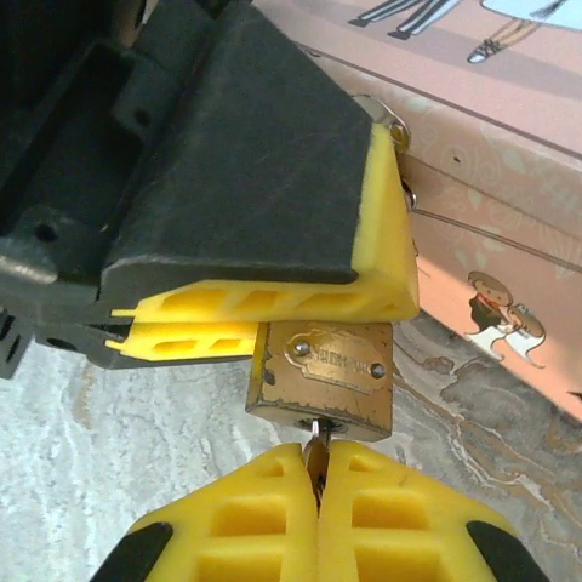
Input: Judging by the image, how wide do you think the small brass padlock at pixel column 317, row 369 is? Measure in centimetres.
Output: Approximately 1.8 cm
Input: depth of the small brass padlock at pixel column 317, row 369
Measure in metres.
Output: Approximately 0.091 m
